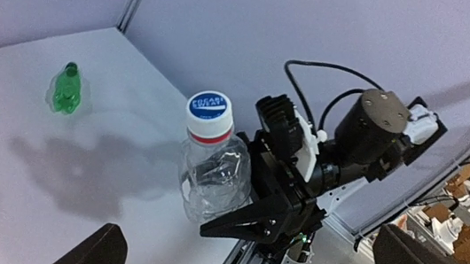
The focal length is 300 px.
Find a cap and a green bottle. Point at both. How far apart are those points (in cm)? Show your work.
Cap: at (208, 108), depth ≈ 18.9 cm
Green bottle: at (66, 99), depth ≈ 53.3 cm
Gap in the image plane ≈ 34.1 cm
Depth gap = 53.3 − 18.9 = 34.4 cm
Distance = √(gap in the image plane² + depth gap²) = √(34.1² + 34.4²) = 48.4 cm
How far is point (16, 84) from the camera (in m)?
0.52
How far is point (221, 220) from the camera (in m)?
0.24
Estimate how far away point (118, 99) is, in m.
0.69
